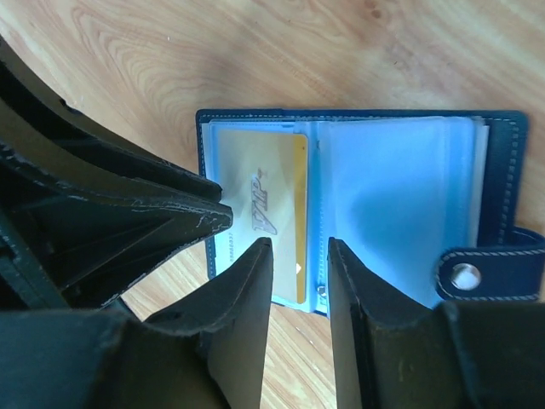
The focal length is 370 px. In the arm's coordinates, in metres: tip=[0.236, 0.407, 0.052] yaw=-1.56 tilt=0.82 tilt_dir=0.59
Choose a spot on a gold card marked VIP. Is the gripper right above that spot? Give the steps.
Gold card marked VIP: pixel (261, 157)
Going straight down, the gripper lands at: (314, 231)
Error right in the picture ≈ -0.029 m
Error up in the picture ≈ 0.033 m
Picture right, in the arm's axes = (cos(yaw), sin(yaw)) = (cos(-1.56), sin(-1.56)) = (0.011, -1.000)
Picture up, in the arm's axes = (-sin(yaw), cos(yaw)) = (1.000, 0.011)
Move = error right · picture right + error up · picture up = -0.029 · (0.011, -1.000) + 0.033 · (1.000, 0.011) = (0.033, 0.029) m
New position = tip + move = (0.236, 0.407) + (0.033, 0.029) = (0.269, 0.436) m
Distance to move = √(0.033² + 0.029²) = 0.044 m
Lined up (within 0.02 m)? 0.044 ≥ 0.02, so no
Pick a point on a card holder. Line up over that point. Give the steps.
Card holder: pixel (487, 267)
Going straight down, the gripper lands at: (314, 231)
Error right in the picture ≈ 0.074 m
Error up in the picture ≈ 0.001 m
Picture right, in the arm's axes = (cos(yaw), sin(yaw)) = (cos(-1.56), sin(-1.56)) = (0.011, -1.000)
Picture up, in the arm's axes = (-sin(yaw), cos(yaw)) = (1.000, 0.011)
Move = error right · picture right + error up · picture up = 0.074 · (0.011, -1.000) + 0.001 · (1.000, 0.011) = (0.002, -0.074) m
New position = tip + move = (0.236, 0.407) + (0.002, -0.074) = (0.238, 0.333) m
Distance to move = √(0.002² + (-0.074)²) = 0.074 m
Lined up before the move (within 0.02 m)? 0.074 ≥ 0.02, so no
